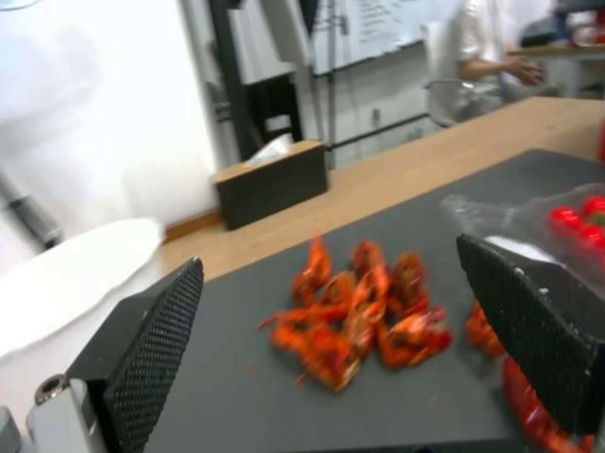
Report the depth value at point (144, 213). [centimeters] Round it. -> The depth is 62 cm.
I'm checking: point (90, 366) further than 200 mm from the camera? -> No.
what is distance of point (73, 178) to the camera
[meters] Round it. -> Roughly 0.57 m from the viewpoint.
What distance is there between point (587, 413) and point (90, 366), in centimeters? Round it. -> Close to 11 cm.
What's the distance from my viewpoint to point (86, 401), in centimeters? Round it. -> Maybe 6 cm.
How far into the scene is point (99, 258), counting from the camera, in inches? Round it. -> 17 in or so.
